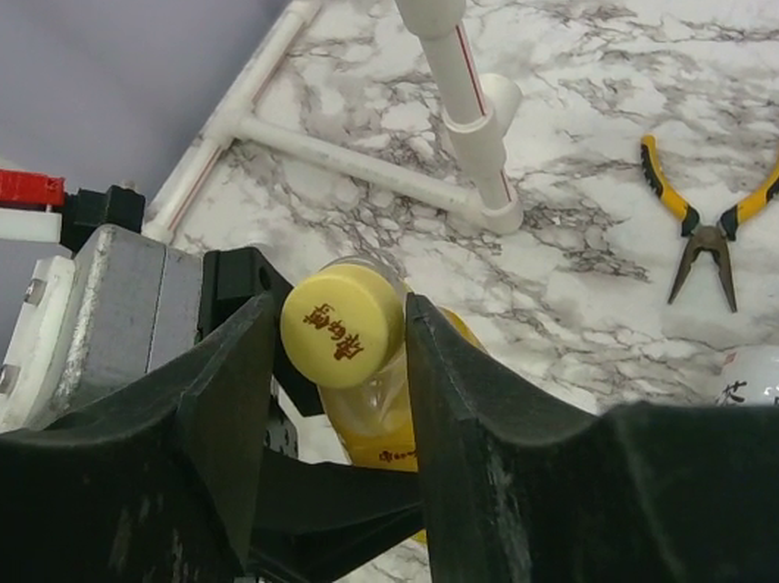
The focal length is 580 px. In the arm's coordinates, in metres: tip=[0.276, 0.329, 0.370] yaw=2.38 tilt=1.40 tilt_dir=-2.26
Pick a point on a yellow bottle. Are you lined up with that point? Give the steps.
Yellow bottle: at (344, 314)
Going straight down, the gripper lands at: (337, 310)
Gap right in the image ≈ 0.005 m
Gap up in the image ≈ -0.004 m
Image right, in the arm's axes = (cos(yaw), sin(yaw)) = (cos(2.38), sin(2.38)) = (-0.724, 0.690)
Image up, in the arm's axes = (-sin(yaw), cos(yaw)) = (-0.690, -0.724)
Move = gap right · image right + gap up · image up = 0.005 · (-0.724, 0.690) + (-0.004) · (-0.690, -0.724) = (-0.001, 0.006) m
Goal = tip + move = (0.276, 0.329) + (-0.001, 0.006) = (0.275, 0.335) m
Length of the move = √((-0.001)² + 0.006²) = 0.006 m
Lined up (within 0.02 m)? 0.006 < 0.02, so yes
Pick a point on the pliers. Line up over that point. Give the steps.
Pliers: at (710, 238)
Going straight down, the gripper lands at: (337, 310)
Gap right in the image ≈ 0.157 m
Gap up in the image ≈ 0.157 m
Image right, in the arm's axes = (cos(yaw), sin(yaw)) = (cos(2.38), sin(2.38)) = (-0.724, 0.690)
Image up, in the arm's axes = (-sin(yaw), cos(yaw)) = (-0.690, -0.724)
Move = gap right · image right + gap up · image up = 0.157 · (-0.724, 0.690) + 0.157 · (-0.690, -0.724) = (-0.222, -0.005) m
Goal = tip + move = (0.276, 0.329) + (-0.222, -0.005) = (0.054, 0.324) m
Length of the move = √((-0.222)² + (-0.005)²) = 0.222 m
Lined up already (within 0.02 m)? 0.222 ≥ 0.02, so no
